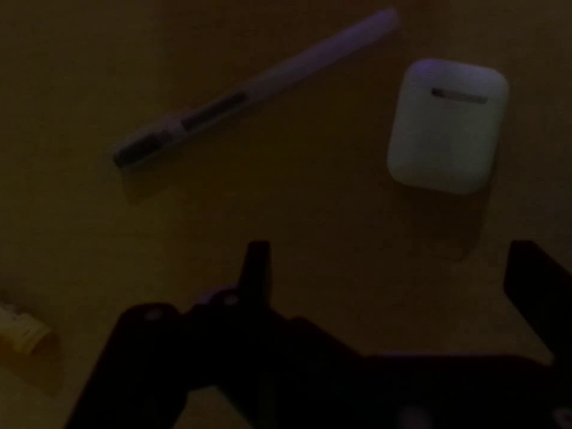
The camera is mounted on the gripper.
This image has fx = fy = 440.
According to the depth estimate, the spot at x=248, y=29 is 7.7 in from the camera.
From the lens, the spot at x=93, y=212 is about 8.4 in away.
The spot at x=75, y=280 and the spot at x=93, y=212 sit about 1.4 in from each other.
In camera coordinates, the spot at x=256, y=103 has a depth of 7.7 in.
